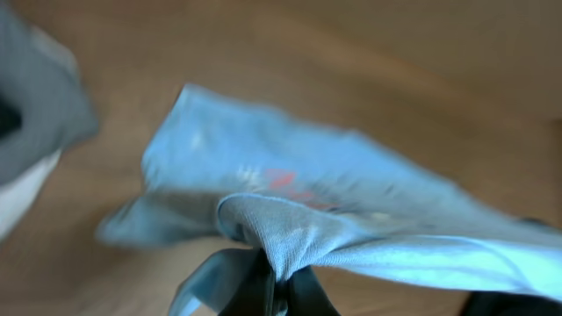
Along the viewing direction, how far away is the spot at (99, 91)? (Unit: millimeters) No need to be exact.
Around 417 mm.
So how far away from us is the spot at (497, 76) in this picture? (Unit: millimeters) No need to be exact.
Around 678 mm.
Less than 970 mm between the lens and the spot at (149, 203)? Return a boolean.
True
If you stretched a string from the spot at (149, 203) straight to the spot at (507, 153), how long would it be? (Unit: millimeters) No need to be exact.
Around 960 mm.
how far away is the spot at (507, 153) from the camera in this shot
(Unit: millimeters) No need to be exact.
Around 836 mm.
